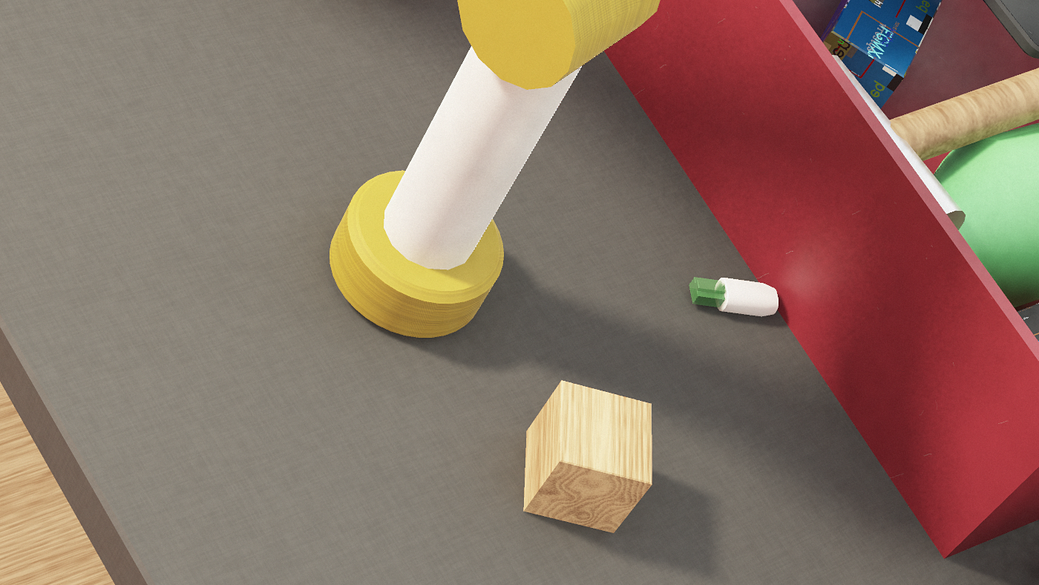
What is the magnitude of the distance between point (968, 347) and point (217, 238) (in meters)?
0.343

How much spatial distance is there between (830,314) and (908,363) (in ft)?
0.174

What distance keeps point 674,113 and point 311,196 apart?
0.684 feet

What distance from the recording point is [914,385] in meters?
1.036

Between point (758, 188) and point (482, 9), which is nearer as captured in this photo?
point (482, 9)

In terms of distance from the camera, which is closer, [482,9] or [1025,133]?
[482,9]

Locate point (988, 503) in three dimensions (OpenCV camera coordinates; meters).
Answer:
(0.215, 0.097, 1.014)

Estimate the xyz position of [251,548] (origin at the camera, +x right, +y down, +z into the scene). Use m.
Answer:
(-0.110, 0.105, 0.908)

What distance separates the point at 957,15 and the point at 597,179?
306 millimetres

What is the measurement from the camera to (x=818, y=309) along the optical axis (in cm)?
107.8

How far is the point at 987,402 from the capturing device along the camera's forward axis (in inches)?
39.40

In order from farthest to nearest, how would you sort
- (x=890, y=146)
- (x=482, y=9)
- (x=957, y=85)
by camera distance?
1. (x=957, y=85)
2. (x=890, y=146)
3. (x=482, y=9)

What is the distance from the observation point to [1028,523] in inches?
42.45

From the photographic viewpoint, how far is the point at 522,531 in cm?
96.4

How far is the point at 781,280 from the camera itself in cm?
109.5

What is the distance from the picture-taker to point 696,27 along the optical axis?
1105 mm

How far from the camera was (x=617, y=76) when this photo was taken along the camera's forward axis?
116.0 centimetres
